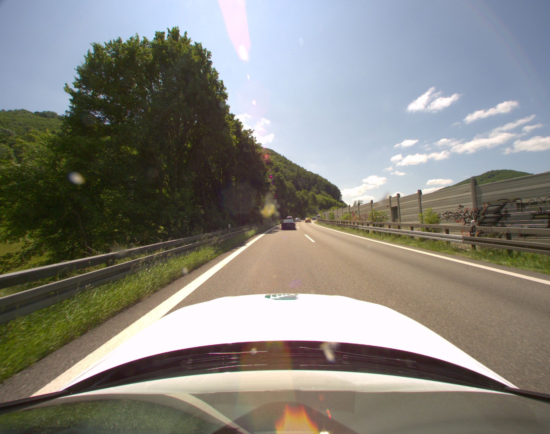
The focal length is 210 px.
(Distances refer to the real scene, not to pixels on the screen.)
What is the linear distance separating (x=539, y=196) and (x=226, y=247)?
13081 mm

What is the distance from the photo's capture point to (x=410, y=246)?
10.5m

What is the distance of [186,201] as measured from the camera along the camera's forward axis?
1827 cm

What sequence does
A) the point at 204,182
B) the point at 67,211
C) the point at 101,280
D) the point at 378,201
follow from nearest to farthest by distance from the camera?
the point at 101,280, the point at 67,211, the point at 378,201, the point at 204,182

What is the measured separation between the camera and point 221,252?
920 centimetres

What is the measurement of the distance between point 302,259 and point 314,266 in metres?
1.13

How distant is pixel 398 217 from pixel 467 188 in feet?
22.7

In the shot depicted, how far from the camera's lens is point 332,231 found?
21.8 metres

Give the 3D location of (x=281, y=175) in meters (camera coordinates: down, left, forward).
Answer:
(-12.08, -0.82, 62.78)

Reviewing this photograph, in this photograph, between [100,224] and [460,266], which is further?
[100,224]

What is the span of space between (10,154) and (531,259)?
21.6 meters

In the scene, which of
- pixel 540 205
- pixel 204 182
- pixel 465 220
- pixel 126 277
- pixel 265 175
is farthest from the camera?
pixel 265 175

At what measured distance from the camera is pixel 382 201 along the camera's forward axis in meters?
19.6

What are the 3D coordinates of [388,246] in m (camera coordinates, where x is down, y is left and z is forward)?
(1.57, -5.68, 10.68)

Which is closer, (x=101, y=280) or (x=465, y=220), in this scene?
(x=101, y=280)

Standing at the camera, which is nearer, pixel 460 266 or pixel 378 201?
pixel 460 266

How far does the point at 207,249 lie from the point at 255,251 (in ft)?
8.34

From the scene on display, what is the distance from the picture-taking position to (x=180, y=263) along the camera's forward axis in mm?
5698

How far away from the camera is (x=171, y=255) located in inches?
240

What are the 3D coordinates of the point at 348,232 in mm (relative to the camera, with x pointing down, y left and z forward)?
(1675, -6885, 20425)

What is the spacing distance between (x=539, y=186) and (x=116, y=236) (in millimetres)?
21875

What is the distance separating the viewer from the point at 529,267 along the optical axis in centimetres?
578

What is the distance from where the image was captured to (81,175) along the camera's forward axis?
12.9 meters
